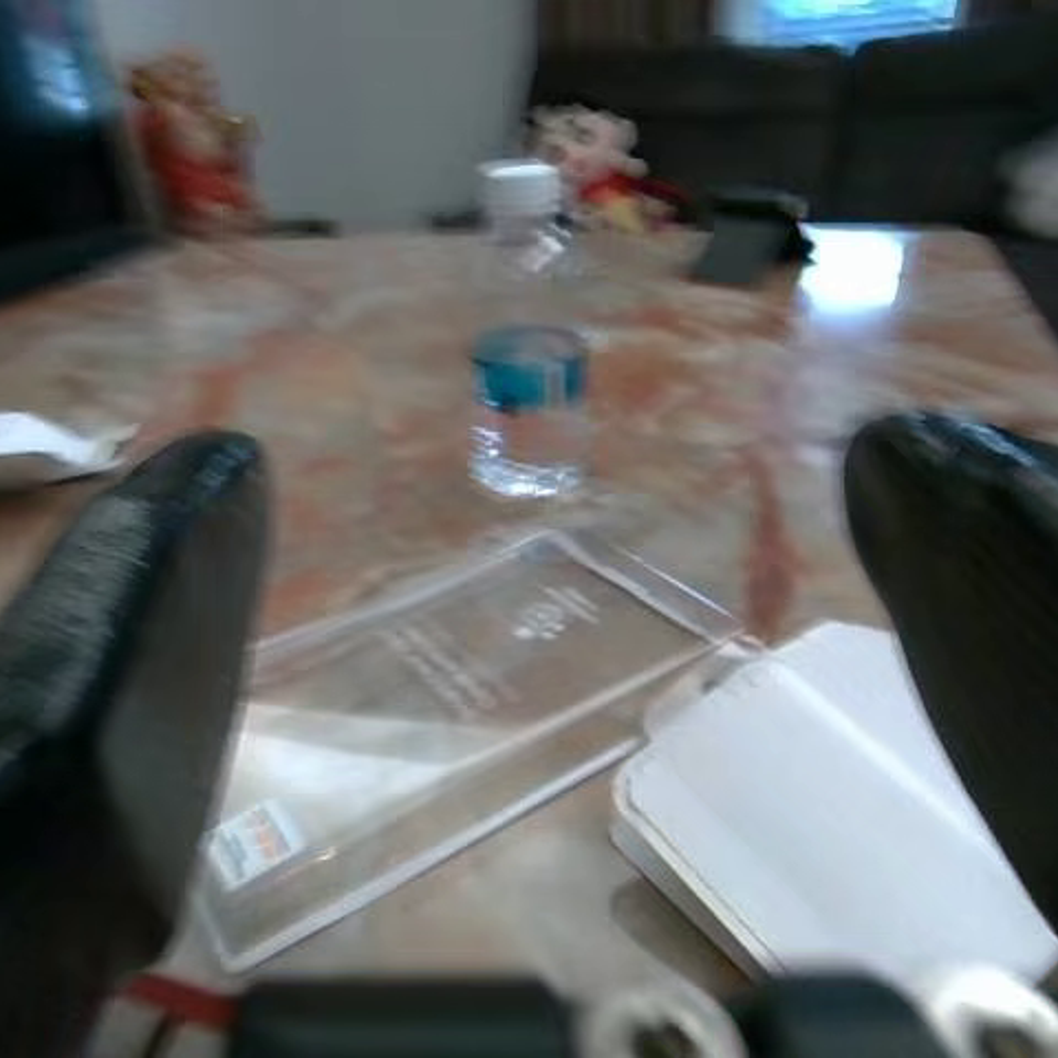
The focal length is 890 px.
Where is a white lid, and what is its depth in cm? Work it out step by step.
Pixel: (519, 186)
Endpoints: (481, 187), (560, 187)
Apparent size = 560 - 481 = 79 px
Physical size ≈ 3.0 cm
Depth = focal length × physical size / apparent size = 890 × 3.0 / 79 = 33.8 cm
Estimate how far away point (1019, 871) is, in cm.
7.7
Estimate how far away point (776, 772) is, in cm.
21.6
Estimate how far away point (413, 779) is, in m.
0.244
